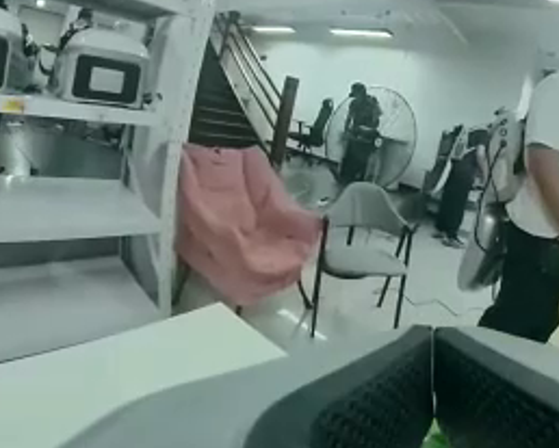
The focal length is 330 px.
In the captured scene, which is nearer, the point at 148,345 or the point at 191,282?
the point at 148,345

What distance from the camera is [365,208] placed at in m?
2.02

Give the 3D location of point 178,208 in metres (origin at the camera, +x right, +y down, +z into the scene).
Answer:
(-0.518, -0.070, 1.823)

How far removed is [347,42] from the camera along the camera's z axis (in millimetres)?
4693

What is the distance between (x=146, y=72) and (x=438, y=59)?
403.2cm

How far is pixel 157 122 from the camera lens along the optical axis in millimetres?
1310

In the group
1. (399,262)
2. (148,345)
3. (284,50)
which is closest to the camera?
(148,345)

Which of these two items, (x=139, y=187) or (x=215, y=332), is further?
(x=139, y=187)

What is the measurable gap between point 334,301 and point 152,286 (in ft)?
3.66

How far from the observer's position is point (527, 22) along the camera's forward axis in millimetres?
2538

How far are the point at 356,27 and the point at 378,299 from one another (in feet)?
13.96

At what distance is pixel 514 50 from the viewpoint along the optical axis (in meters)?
3.10

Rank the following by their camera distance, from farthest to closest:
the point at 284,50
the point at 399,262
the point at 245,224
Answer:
the point at 284,50, the point at 245,224, the point at 399,262

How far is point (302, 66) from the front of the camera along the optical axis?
5.33 m

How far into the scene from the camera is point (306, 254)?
1.85 metres

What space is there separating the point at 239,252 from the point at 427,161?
138.48 inches

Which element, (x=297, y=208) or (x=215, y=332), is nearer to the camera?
(x=215, y=332)

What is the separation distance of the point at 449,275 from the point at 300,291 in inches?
54.09

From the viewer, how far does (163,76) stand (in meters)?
1.58

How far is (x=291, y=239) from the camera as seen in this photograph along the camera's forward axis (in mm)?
1925

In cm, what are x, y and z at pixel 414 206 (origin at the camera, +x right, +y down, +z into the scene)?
(179.8, -20.8, 423.4)

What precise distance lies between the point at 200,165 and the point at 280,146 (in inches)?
125.52

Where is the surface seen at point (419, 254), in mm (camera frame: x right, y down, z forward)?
(1331, 334, 3063)
